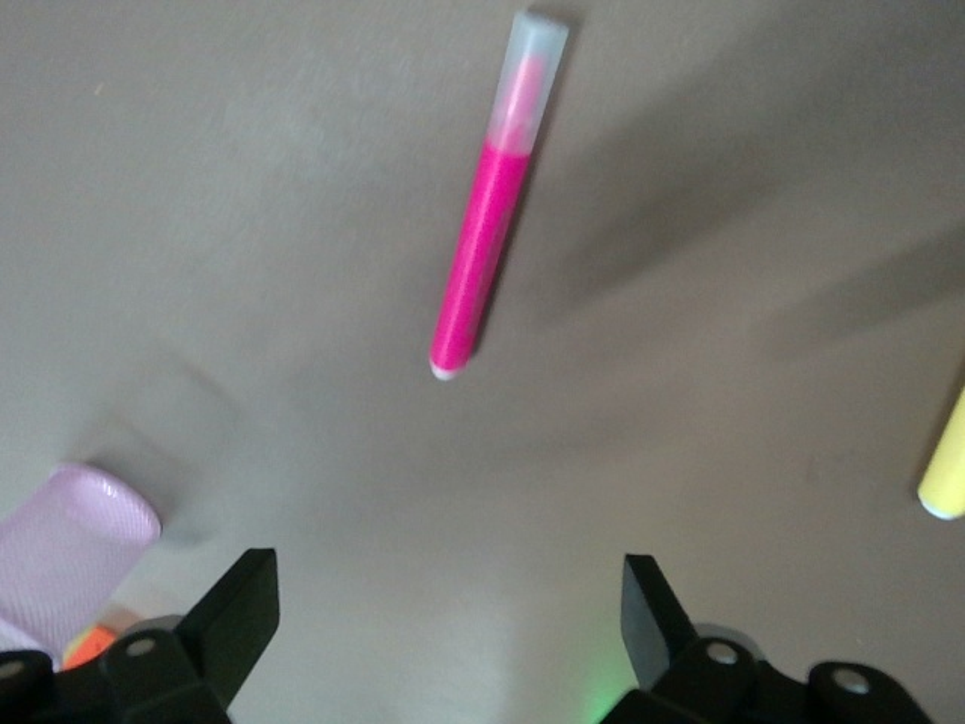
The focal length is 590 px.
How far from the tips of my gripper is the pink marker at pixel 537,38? approx. 15.7 centimeters
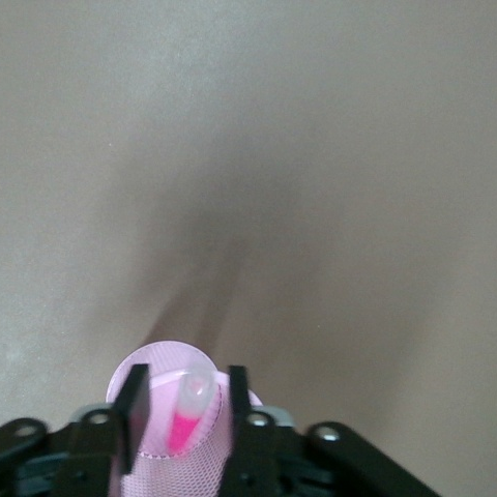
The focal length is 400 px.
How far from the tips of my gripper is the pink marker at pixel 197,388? approx. 3.1 centimeters
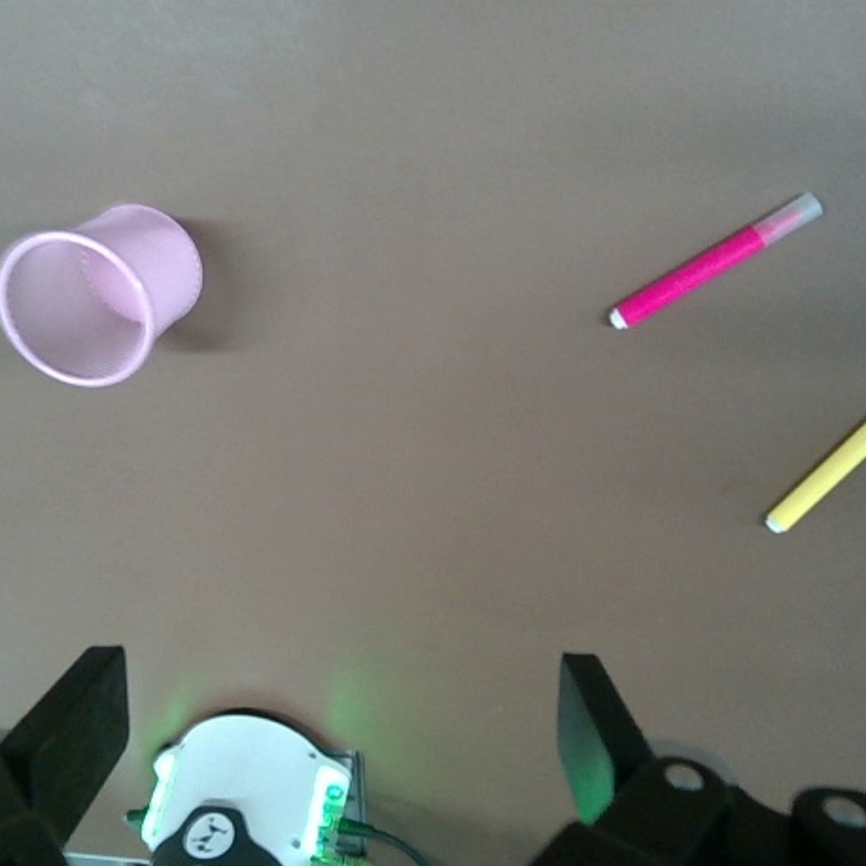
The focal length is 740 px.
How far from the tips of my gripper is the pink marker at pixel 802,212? approx. 41.3 centimeters
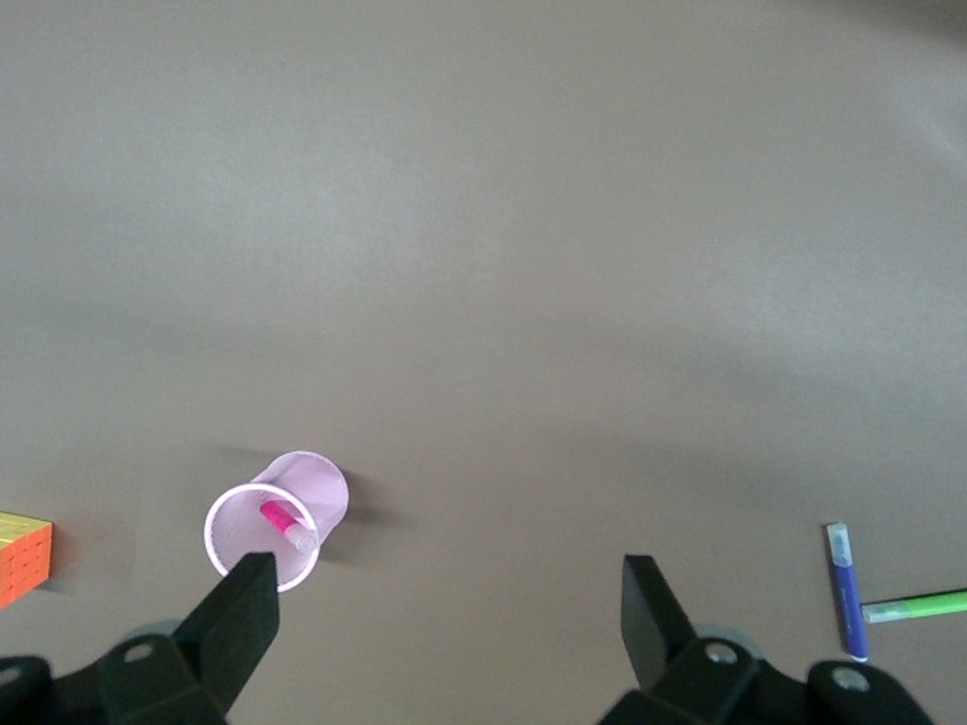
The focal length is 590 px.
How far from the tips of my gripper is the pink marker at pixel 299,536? approx. 30.4 centimeters
